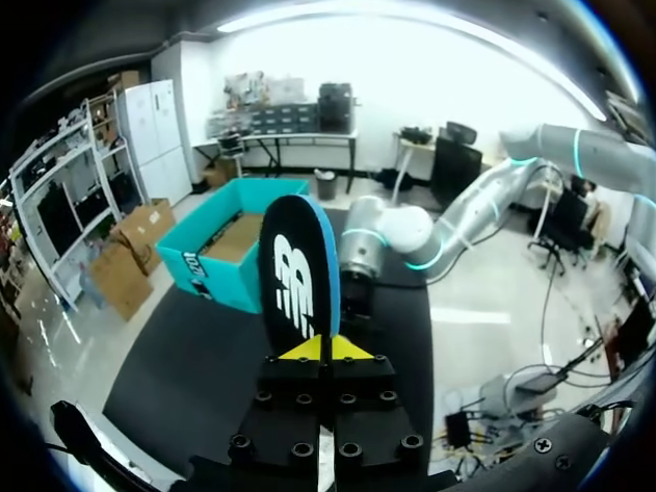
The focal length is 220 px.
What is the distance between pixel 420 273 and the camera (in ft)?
1.497

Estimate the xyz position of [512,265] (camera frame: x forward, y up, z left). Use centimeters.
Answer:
(165.1, -18.3, -187.3)

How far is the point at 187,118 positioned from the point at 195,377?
3.418 metres

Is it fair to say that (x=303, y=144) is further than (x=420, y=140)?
Yes

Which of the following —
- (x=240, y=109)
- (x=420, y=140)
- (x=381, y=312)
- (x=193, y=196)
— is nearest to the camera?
(x=381, y=312)

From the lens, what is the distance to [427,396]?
0.315 metres

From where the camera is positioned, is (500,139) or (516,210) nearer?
(500,139)

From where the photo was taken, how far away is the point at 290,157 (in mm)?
3067

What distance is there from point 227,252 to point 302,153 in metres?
2.721

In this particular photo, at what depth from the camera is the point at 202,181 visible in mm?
2974

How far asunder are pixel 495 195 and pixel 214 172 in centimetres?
339.6

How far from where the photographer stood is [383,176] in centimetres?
269.4

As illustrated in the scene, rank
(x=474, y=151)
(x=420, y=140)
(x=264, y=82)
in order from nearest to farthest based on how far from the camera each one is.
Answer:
1. (x=474, y=151)
2. (x=420, y=140)
3. (x=264, y=82)

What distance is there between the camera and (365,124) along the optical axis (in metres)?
2.524

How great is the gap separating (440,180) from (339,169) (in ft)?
5.278

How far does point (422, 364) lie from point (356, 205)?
1.244ft

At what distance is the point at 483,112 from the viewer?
198.3 centimetres

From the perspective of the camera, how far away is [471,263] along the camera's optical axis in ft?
5.554

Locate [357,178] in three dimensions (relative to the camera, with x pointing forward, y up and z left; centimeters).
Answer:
(304.1, 97.4, -41.7)

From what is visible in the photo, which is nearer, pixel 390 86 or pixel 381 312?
pixel 381 312

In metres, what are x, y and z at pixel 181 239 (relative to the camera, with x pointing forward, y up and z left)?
(0.518, 0.021, 0.411)

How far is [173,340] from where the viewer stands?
39.2cm

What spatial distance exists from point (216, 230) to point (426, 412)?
77.0 cm
